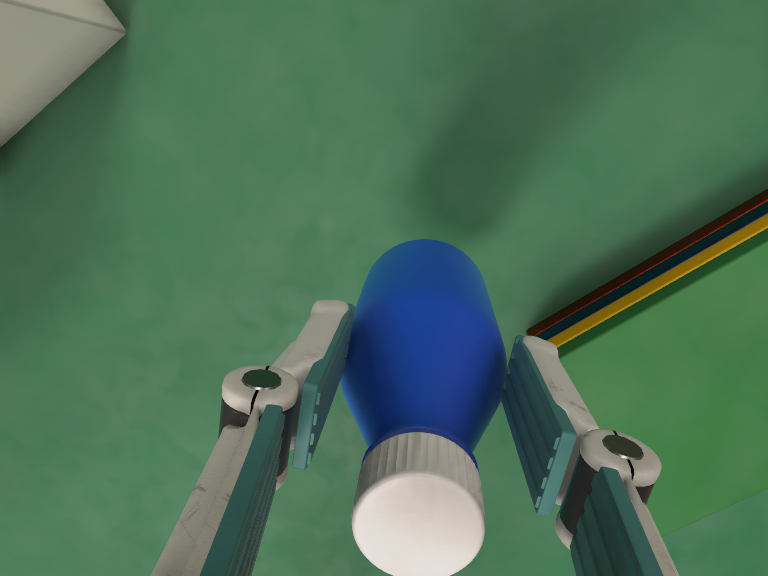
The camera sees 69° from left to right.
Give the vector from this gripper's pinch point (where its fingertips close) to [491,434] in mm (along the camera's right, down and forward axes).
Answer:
(58, 71, 203)

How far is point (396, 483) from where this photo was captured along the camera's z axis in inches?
4.71

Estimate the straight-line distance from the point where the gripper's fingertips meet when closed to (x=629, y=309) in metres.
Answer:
0.17

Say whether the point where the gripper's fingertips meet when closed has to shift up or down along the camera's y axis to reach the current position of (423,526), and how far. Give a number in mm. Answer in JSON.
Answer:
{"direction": "down", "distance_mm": 25}

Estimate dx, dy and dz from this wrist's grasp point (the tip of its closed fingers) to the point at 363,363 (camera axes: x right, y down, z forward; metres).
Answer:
(-0.020, -0.004, 0.003)

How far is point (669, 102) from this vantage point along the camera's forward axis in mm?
302

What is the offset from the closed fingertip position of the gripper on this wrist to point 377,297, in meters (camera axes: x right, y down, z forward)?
(-0.016, -0.024, 0.026)

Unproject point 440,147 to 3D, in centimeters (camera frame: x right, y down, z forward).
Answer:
(3.2, -8.1, 31.9)

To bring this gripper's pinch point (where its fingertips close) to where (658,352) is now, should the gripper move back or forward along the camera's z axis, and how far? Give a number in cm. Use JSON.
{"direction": "forward", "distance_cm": 11.7}

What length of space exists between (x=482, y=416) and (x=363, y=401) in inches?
1.38

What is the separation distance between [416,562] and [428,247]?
145 millimetres

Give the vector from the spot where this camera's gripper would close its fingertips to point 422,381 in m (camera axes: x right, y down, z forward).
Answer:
(-0.003, -0.001, -0.015)

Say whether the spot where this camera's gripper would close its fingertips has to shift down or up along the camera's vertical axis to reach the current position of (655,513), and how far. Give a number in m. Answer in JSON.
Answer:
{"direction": "down", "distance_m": 0.101}

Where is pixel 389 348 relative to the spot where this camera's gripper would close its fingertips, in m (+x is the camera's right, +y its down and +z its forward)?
(-0.012, -0.009, -0.001)

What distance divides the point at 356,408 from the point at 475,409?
0.04m

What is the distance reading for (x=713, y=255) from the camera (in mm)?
285

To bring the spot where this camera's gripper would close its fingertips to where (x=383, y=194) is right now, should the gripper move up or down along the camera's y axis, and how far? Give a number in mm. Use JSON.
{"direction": "up", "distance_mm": 83}

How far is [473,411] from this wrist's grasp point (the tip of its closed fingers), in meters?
0.02

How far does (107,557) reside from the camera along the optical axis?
0.43m

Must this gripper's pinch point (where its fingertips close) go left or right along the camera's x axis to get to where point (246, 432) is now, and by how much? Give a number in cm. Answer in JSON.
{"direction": "left", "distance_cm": 4.0}
